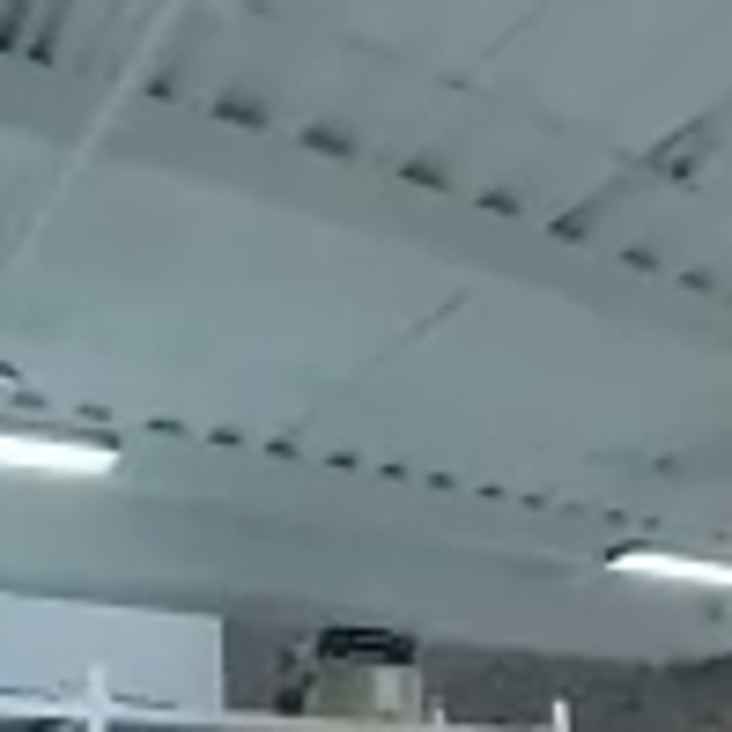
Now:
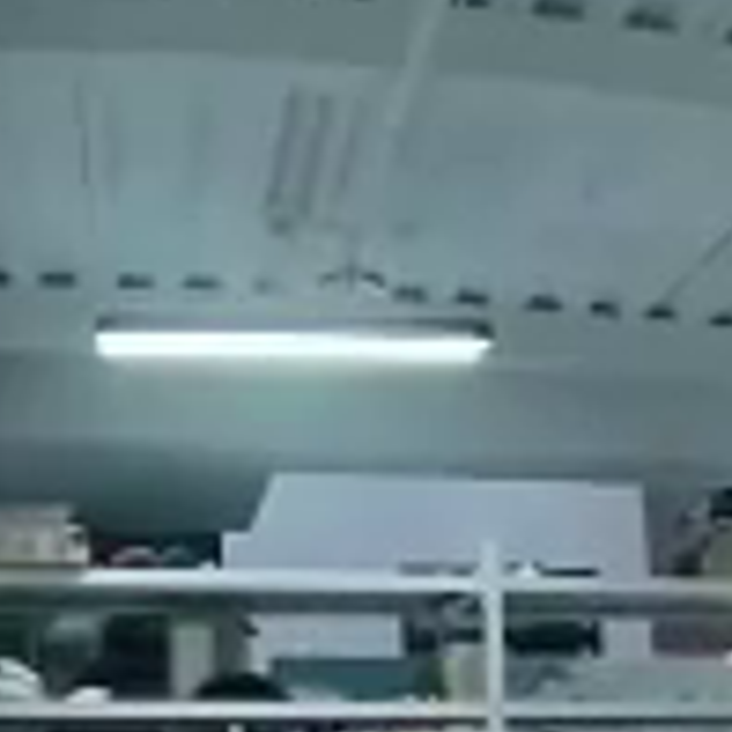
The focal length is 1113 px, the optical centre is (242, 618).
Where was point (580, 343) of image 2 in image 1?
[199, 470]
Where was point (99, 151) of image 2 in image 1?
out of view
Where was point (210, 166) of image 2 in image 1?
out of view
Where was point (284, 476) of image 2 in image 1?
out of view
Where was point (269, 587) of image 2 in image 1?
out of view
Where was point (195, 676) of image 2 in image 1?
out of view
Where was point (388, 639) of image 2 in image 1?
out of view
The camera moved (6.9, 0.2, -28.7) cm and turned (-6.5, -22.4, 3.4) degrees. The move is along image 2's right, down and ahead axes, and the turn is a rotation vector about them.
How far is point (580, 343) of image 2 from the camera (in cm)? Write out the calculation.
In image 1: (199, 470)
Lens distortion: too large to triangulate
Depth ~ 395.4 cm
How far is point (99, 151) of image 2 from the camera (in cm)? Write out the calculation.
In image 1: out of view, so can't triangulate
Depth ~ 298.7 cm
